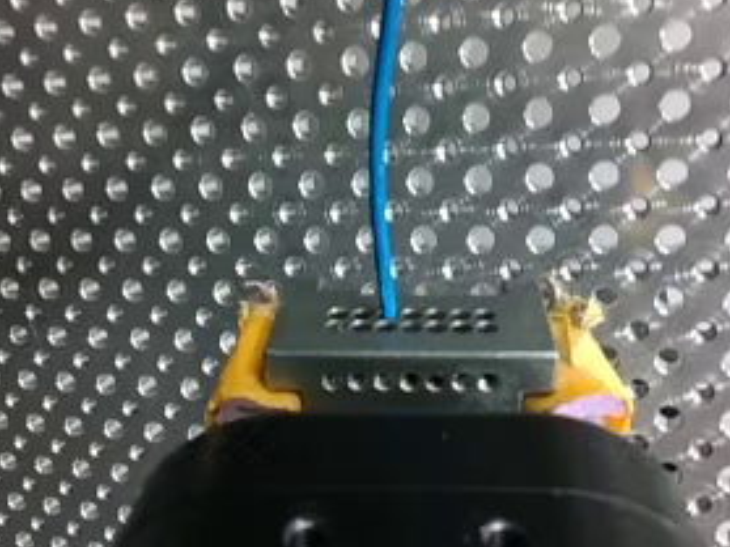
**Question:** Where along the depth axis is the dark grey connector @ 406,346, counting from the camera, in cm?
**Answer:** 11.5

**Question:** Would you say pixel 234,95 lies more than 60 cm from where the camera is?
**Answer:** No

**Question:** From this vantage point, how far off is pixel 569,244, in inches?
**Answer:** 9.9

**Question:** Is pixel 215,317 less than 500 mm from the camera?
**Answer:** Yes

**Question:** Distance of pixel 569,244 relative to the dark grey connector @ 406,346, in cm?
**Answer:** 15.0

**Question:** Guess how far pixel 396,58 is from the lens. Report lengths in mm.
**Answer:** 257

